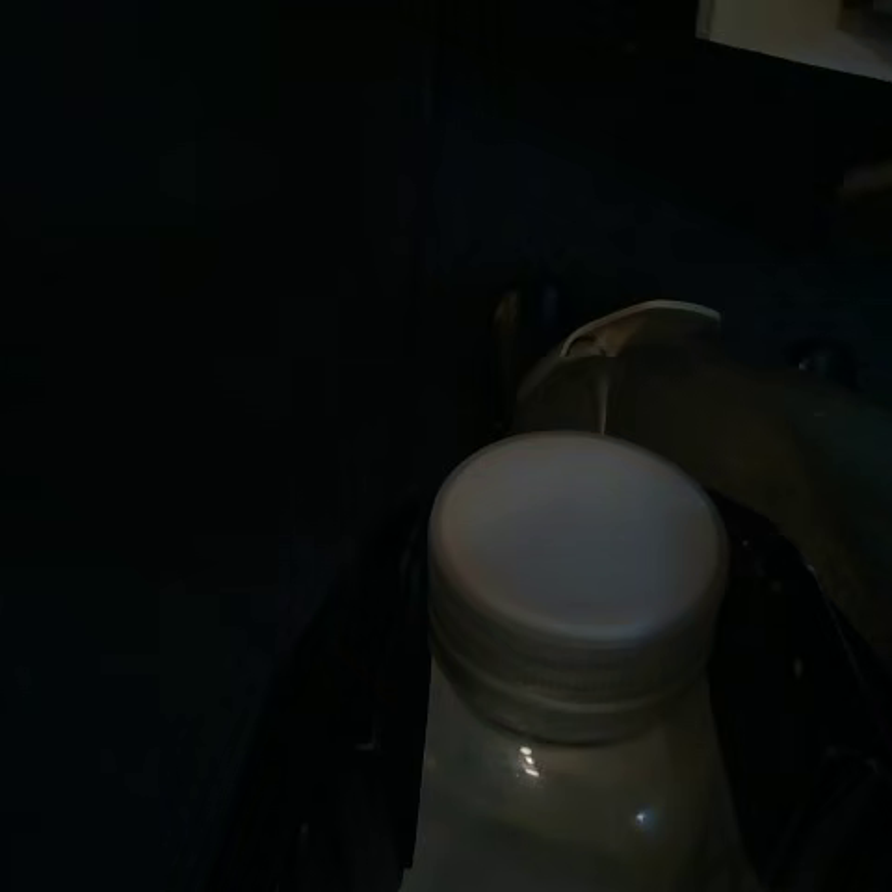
**need width of the white cap at (577, 560)
Answer in centimetres.**
3.2 cm

